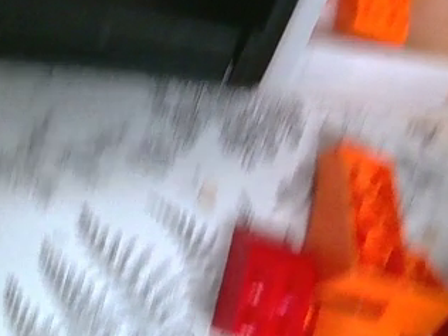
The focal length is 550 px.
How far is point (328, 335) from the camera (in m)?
0.224
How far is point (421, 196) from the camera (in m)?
0.290
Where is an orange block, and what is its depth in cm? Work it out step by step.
Location: (353, 220)
Opposite edges: (310, 211), (398, 206)
Size in pixels = √((398 - 310)² + (211 - 206)²) = 88 px
True size ≈ 3.9 cm
Distance = focal length · true size / size in pixels = 550 · 3.9 / 88 = 24.4 cm
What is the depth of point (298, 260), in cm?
23.2
